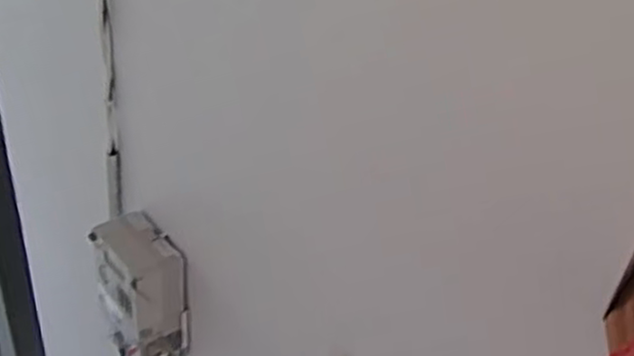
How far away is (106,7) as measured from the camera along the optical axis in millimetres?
967

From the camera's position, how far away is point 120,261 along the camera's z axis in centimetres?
105.1

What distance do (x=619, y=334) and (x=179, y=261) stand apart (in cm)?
67.6

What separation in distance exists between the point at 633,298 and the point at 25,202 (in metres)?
1.518

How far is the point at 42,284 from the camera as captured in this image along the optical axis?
1.835 meters

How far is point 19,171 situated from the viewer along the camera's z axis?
165.7 centimetres

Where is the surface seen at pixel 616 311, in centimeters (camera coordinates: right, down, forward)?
(20.7, 9.2, 49.3)

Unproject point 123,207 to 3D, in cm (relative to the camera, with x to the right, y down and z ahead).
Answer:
(-31.0, 4.7, 115.7)

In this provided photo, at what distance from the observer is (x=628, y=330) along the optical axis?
48.0cm

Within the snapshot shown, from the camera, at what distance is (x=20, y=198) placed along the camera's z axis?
5.544ft

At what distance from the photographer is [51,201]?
1.783 metres

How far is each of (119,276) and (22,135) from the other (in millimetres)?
752

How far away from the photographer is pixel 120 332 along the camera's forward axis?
44.74 inches

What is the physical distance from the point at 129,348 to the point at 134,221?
0.192 metres

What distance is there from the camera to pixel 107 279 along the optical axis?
1.061 metres

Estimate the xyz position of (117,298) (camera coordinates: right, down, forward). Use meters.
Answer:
(-0.297, 0.180, 1.073)
